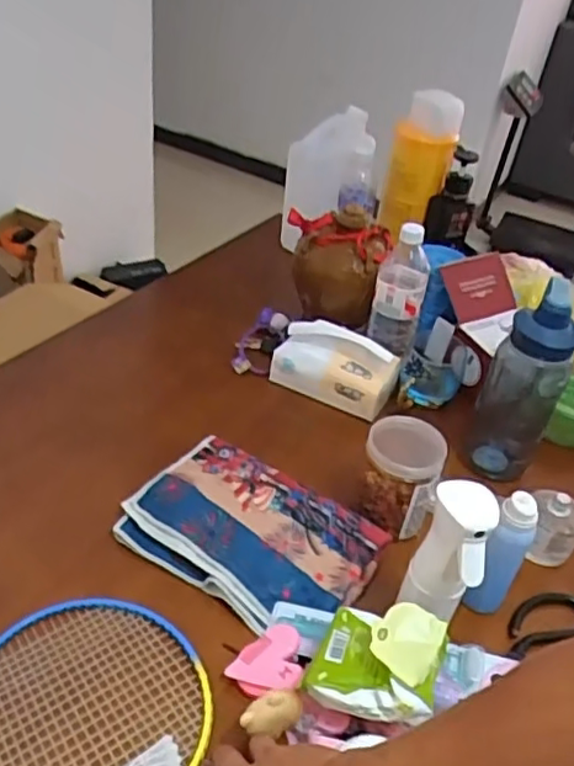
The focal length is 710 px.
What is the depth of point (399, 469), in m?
0.754
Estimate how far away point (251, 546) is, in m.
0.760
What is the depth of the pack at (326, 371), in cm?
97.1
